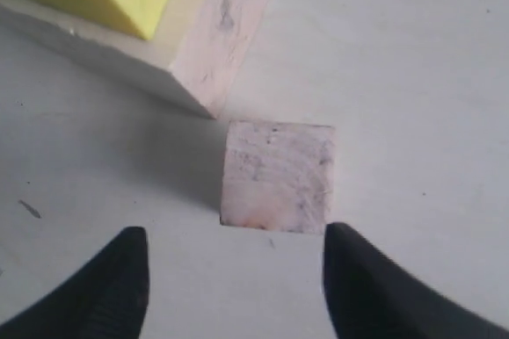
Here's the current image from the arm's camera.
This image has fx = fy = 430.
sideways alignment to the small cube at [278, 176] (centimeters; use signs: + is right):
1.6
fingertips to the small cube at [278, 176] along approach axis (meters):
0.039
